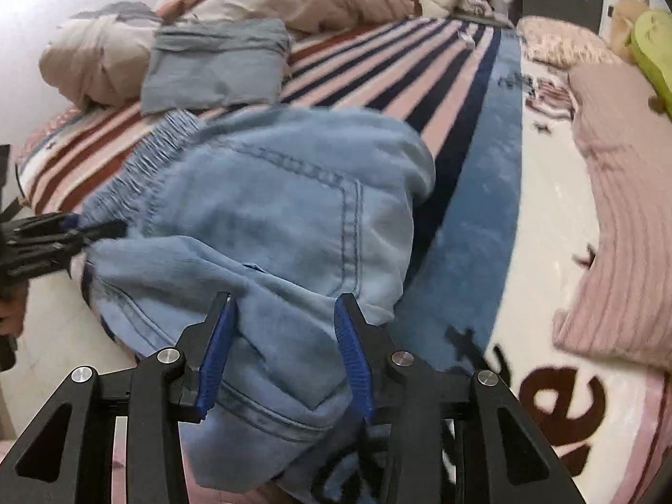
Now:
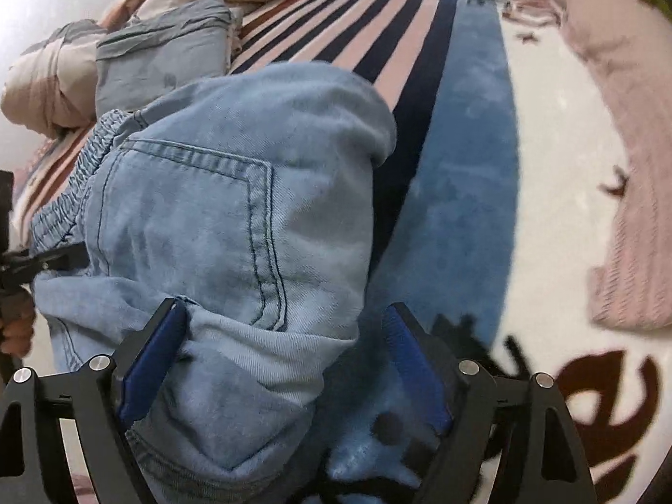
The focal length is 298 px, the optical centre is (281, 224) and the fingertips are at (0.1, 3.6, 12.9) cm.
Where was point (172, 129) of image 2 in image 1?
[273, 141]
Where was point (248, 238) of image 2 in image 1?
[340, 229]
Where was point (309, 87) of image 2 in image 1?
[386, 135]
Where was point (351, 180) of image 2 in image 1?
[408, 206]
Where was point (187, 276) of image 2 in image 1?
[278, 253]
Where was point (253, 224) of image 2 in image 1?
[347, 220]
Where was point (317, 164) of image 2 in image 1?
[391, 188]
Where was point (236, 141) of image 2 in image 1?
[332, 160]
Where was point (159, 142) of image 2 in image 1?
[261, 148]
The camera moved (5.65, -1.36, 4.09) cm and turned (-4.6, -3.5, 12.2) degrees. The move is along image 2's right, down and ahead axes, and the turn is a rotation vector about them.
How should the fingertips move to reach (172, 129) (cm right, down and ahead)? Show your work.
In image 1: (273, 141)
Lens distortion: too large to triangulate
Estimated depth ≈ 14.1 cm
Right of the camera ≈ -5.7 cm
Down from the camera ≈ -4.9 cm
From the fingertips = (right, down, depth) − fingertips = (-5.7, -4.9, 14.1) − (0.1, 3.6, 12.9) = (-5.8, -8.5, 1.2) cm
Between the fingers? no
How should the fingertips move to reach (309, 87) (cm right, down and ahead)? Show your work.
In image 1: (386, 135)
Lens distortion: too large to triangulate
Estimated depth ≈ 12.0 cm
Right of the camera ≈ 1.2 cm
Down from the camera ≈ -6.0 cm
From the fingertips = (right, down, depth) − fingertips = (1.2, -6.0, 12.0) − (0.1, 3.6, 12.9) = (1.1, -9.6, -0.9) cm
Between the fingers? no
